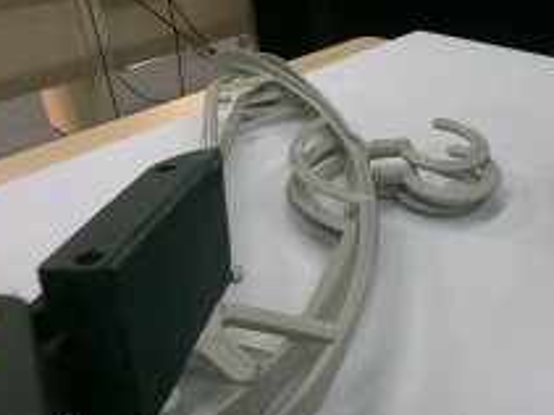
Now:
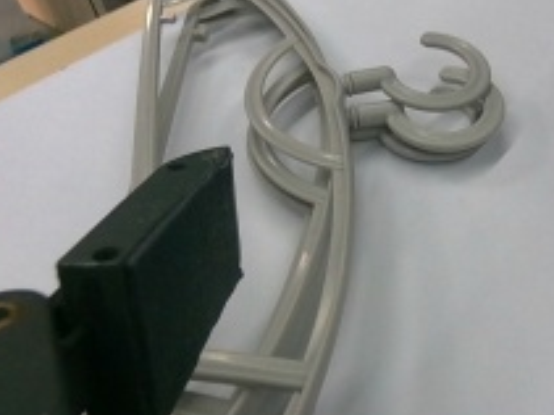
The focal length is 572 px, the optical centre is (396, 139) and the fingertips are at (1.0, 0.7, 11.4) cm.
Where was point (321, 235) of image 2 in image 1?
[349, 251]
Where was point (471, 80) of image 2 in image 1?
[473, 153]
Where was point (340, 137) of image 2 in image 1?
[366, 183]
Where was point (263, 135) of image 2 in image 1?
[303, 178]
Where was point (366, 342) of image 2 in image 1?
[382, 336]
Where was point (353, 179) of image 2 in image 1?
[376, 218]
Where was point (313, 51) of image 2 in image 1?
[345, 126]
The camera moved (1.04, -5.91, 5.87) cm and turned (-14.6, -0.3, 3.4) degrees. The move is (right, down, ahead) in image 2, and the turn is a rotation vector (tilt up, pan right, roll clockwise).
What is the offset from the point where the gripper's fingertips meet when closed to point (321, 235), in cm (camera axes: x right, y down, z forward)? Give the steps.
In image 1: (349, 251)
Lens distortion: small
With the camera's turn undone = (349, 251) rotated by (14.6, 0.3, -3.4) degrees = (355, 106)
Shift in y = 106 - 235 = -129 px
Pixels from centre = 106 - 139 = -33 px
Depth = (focal length × move down - pixels from centre × move ahead) / shift = (572 × (-5.91) - (-33) × 5.87) / (-129) = (-3380.52 - (-193.71)) / (-129) = -3186.81 / (-129) = 24.7 cm
Right of the camera = (x - centre x) × depth / focal length = (321 - 396) × 24.7 / 572 = -3.2 cm
Down from the camera = (y - centre y) × depth / focal length = (235 - 139) × 24.7 / 572 = 4.1 cm
Offset = (right, down, depth) - fingertips = (-3.2, 4.1, 24.7) - (1.0, 0.7, 11.4) = (-4.2, 3.4, 13.3) cm
Would closing now pinch that exact spot? no
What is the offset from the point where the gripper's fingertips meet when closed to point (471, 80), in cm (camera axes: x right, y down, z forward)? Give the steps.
In image 1: (473, 153)
Lens distortion: small
With the camera's turn undone = (473, 153) rotated by (14.6, 0.3, -3.4) degrees = (475, 0)
Shift in y = 0 - 80 = -80 px
Pixels from centre = 0 - 139 = -139 px
Depth = (focal length × move down - pixels from centre × move ahead) / shift = (572 × (-5.91) - (-139) × 5.87) / (-80) = (-3380.52 - (-815.93)) / (-80) = -2564.59 / (-80) = 32.1 cm
Right of the camera = (x - centre x) × depth / focal length = (471 - 396) × 32.1 / 572 = 4.2 cm
Down from the camera = (y - centre y) × depth / focal length = (80 - 139) × 32.1 / 572 = -3.3 cm
Offset = (right, down, depth) - fingertips = (4.2, -3.3, 32.1) - (1.0, 0.7, 11.4) = (3.2, -4.0, 20.7) cm
Would closing now pinch that exact spot? no
